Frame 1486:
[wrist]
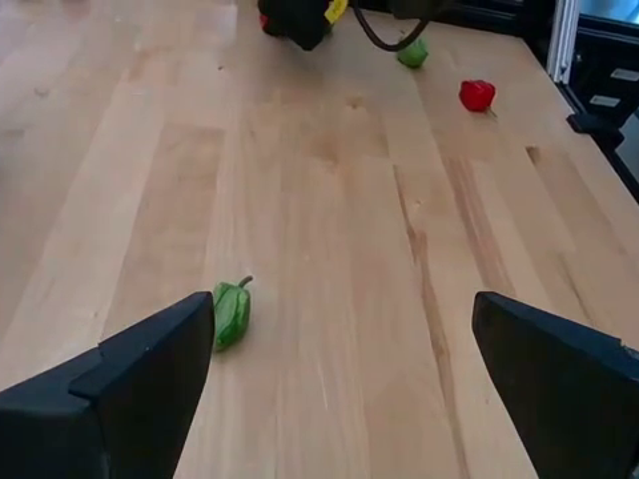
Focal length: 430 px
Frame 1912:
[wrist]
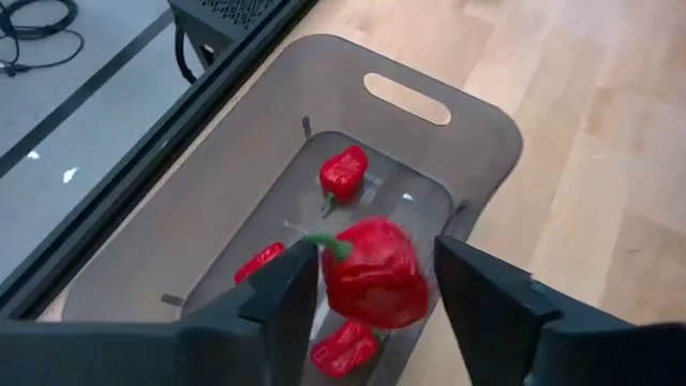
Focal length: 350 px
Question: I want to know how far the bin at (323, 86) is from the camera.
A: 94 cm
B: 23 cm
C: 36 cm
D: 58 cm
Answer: B

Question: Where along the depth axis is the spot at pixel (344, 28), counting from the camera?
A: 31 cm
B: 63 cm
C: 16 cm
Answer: A

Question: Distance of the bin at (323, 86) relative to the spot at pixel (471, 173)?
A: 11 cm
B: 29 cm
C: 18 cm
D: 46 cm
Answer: A

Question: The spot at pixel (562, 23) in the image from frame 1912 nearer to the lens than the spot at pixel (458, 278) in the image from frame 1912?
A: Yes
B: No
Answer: B

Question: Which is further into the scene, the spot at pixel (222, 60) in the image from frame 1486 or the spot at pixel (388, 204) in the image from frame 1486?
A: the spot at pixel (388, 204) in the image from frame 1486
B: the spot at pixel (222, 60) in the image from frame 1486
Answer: B

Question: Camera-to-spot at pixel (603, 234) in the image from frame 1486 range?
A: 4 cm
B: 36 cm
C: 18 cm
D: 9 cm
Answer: B

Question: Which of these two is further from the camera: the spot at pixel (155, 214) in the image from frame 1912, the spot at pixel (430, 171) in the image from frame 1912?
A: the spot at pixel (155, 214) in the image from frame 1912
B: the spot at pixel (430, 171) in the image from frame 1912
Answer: B

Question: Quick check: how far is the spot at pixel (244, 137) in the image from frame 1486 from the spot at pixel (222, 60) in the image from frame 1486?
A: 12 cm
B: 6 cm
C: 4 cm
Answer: A

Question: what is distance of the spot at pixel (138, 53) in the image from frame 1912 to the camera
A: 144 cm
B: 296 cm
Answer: A

